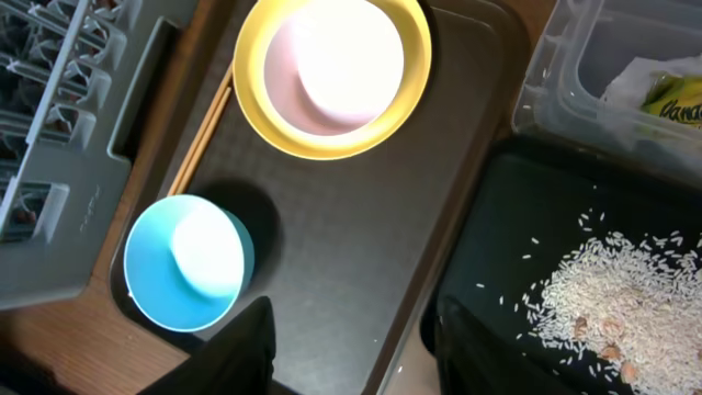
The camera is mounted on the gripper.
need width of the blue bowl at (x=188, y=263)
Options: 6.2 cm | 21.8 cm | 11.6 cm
11.6 cm

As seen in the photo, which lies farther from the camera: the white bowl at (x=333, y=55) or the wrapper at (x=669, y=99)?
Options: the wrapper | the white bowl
the white bowl

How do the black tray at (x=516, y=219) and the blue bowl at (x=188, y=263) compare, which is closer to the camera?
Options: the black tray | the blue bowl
the black tray

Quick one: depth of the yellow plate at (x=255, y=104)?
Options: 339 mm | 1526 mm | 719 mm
339 mm

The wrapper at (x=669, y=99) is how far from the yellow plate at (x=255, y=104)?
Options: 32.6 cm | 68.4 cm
32.6 cm

